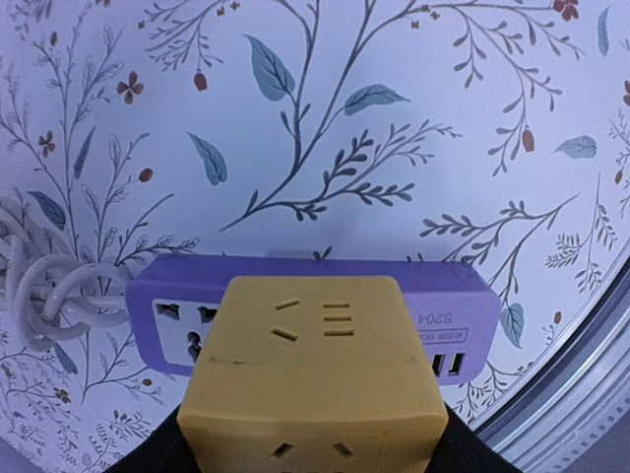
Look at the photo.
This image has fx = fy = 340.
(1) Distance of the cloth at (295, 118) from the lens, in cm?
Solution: 13.2 cm
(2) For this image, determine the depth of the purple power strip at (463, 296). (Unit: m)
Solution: 0.120 m
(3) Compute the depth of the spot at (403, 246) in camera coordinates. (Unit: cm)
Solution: 14.6 cm
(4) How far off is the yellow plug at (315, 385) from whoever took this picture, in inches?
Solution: 2.7 in
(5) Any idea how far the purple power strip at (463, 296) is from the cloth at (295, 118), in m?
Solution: 0.097 m
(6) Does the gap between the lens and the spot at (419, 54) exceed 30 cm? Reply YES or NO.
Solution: NO
